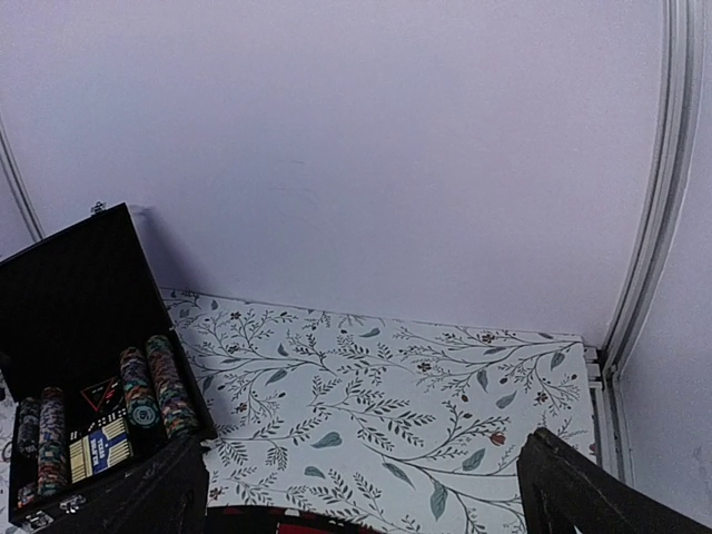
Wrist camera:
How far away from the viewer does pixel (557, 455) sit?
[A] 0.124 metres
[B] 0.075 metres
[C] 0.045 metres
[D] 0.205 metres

[B]

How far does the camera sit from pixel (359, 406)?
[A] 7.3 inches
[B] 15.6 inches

[B]

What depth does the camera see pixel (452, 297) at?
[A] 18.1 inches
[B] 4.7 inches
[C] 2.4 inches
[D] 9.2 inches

[A]

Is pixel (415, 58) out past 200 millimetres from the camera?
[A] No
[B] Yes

[B]

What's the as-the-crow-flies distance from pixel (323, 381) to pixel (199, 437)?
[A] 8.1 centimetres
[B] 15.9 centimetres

[B]

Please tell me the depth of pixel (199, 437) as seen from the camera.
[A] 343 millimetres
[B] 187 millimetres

[A]

